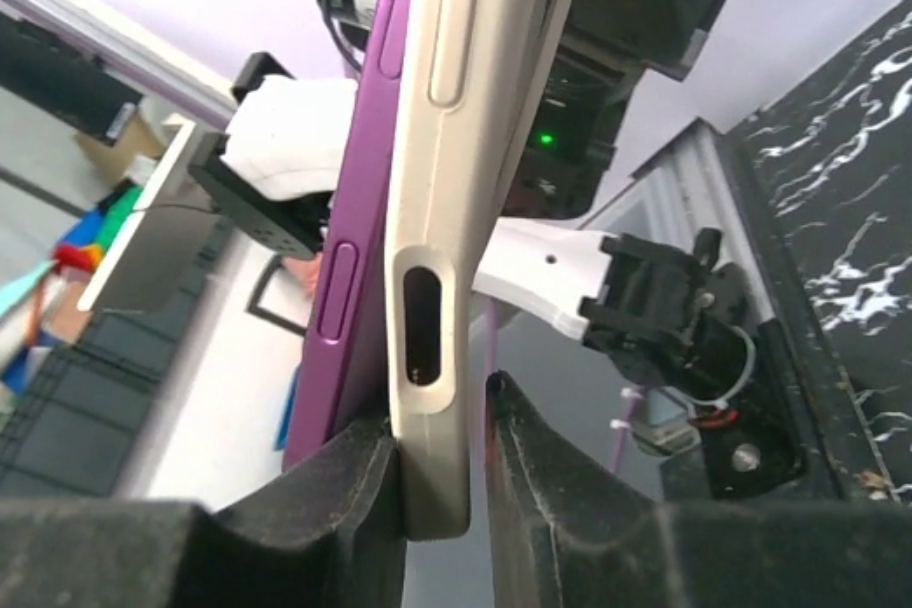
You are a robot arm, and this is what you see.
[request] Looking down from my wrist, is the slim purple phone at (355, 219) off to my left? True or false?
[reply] true
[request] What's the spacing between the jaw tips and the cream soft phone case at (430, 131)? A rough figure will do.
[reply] 0.08 meters
